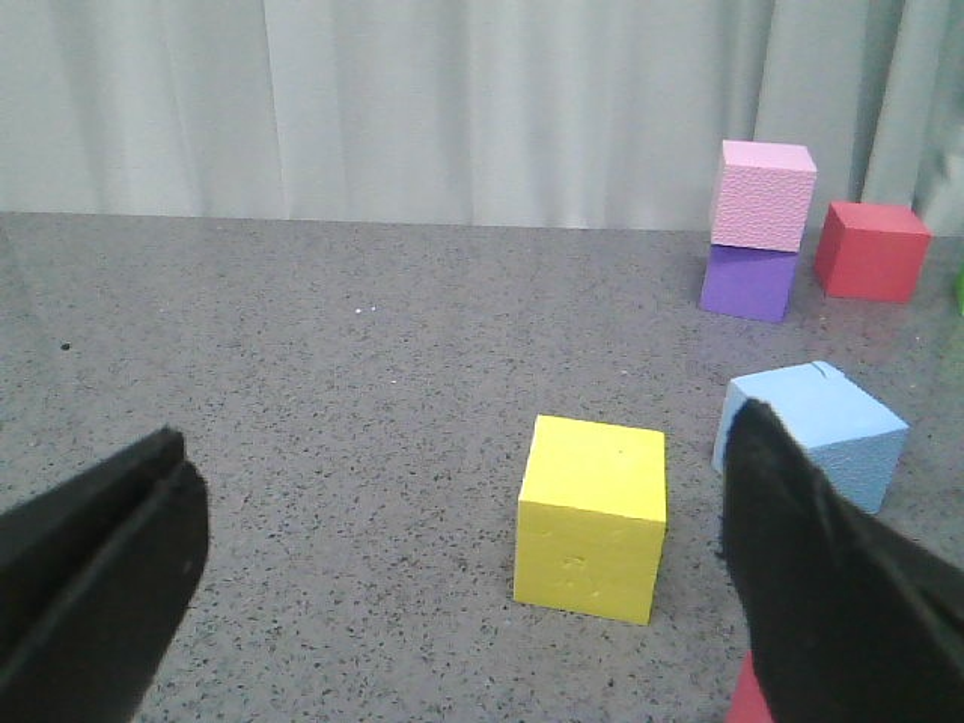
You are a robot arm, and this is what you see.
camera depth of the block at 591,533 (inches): 12.0
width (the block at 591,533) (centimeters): 5.9
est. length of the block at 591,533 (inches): 3.3
